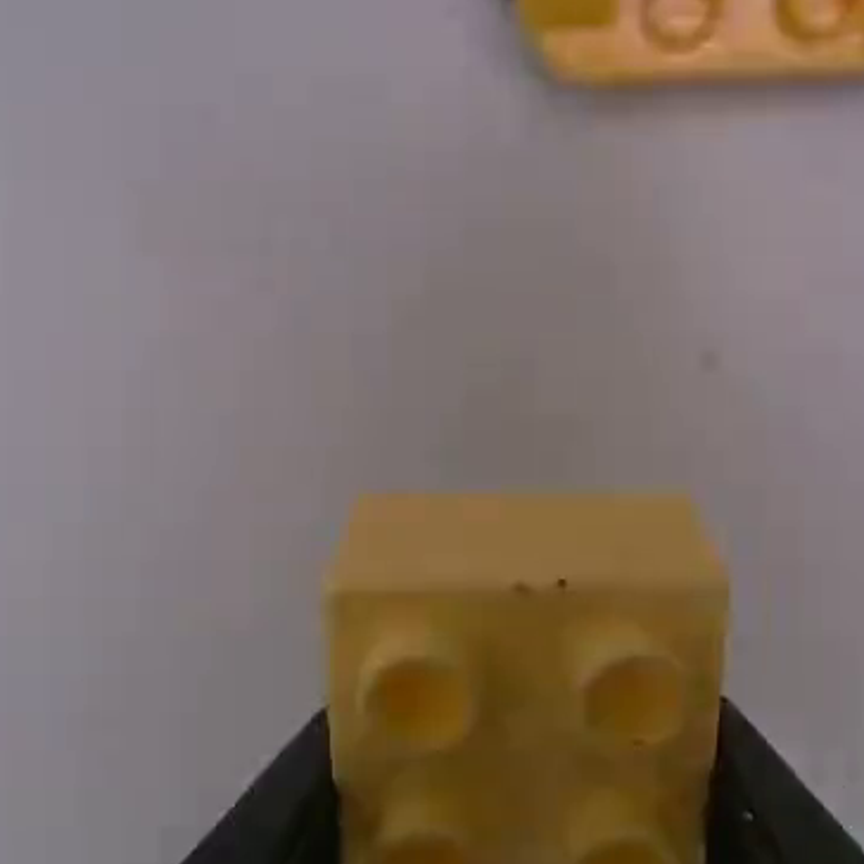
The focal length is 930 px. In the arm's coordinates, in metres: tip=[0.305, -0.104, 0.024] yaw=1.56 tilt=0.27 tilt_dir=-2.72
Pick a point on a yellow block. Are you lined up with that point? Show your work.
Yellow block: at (525, 554)
Where the gripper would land: (526, 753)
Error right in the picture ~ 0.001 m
Error up in the picture ~ 0.025 m
Picture right, in the arm's axes = (cos(yaw), sin(yaw)) = (cos(1.56), sin(1.56)) = (0.011, 1.000)
Picture up, in the arm's axes = (-sin(yaw), cos(yaw)) = (-1.000, 0.011)
Move = error right * picture right + error up * picture up = 0.001 * (0.011, 1.000) + 0.025 * (-1.000, 0.011) = (-0.025, 0.001) m
Target = tip + move = (0.305, -0.104) + (-0.025, 0.001) = (0.280, -0.103) m
Distance to move = sqrt((-0.025)**2 + 0.001**2) = 0.025 m
Lined up (within 0.02 m)? 0.025 >= 0.02, so no
